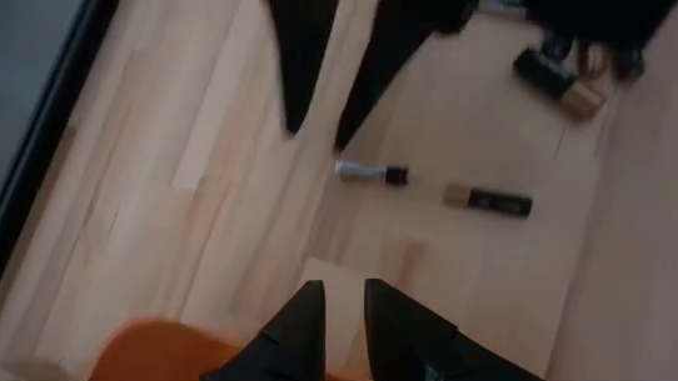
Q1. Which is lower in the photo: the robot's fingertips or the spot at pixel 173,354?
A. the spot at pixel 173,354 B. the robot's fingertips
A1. A

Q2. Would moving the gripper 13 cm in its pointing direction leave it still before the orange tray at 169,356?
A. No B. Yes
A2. A

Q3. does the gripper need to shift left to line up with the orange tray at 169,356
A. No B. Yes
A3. B

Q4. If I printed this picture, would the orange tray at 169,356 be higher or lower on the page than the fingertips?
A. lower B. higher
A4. A

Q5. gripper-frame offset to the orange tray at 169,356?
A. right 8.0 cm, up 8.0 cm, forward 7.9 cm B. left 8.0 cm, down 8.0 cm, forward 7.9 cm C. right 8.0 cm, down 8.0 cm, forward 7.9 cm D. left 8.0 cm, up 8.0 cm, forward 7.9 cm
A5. B

